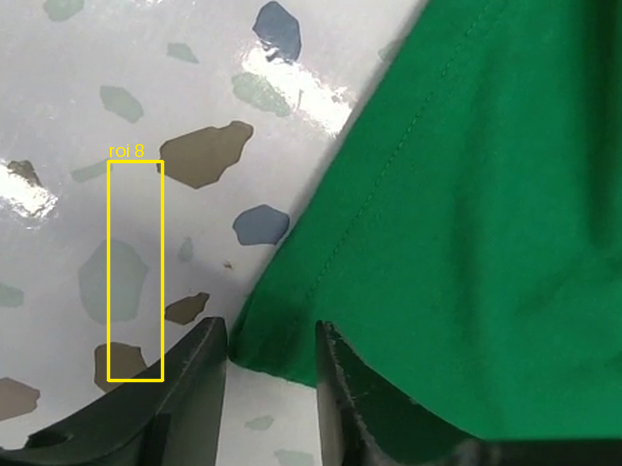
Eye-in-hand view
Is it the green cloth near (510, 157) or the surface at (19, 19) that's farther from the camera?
the green cloth near (510, 157)
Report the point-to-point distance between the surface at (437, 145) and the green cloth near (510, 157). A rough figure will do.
1 in
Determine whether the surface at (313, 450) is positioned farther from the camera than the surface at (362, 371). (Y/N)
Y
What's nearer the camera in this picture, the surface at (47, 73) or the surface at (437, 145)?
the surface at (47, 73)
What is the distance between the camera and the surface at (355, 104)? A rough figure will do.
6 in
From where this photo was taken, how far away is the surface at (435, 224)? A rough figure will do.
6 in
